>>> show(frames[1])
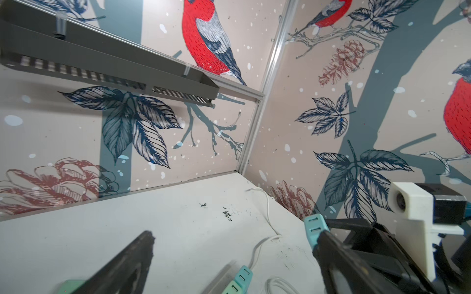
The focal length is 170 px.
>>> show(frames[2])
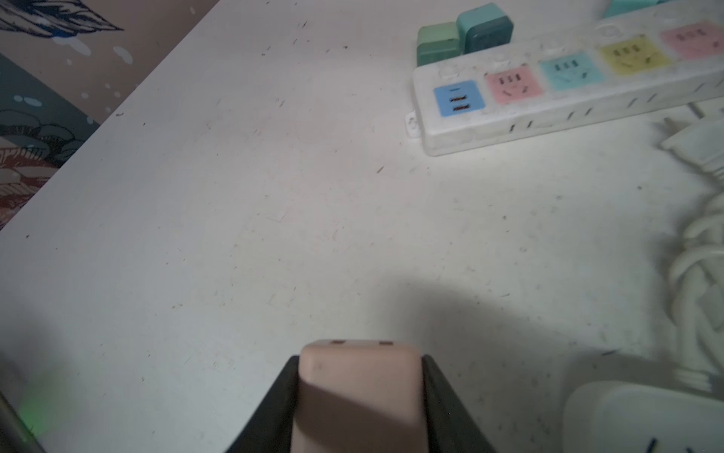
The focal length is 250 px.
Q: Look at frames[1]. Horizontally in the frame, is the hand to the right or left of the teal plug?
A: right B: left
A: B
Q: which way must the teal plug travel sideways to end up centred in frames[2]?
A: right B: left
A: B
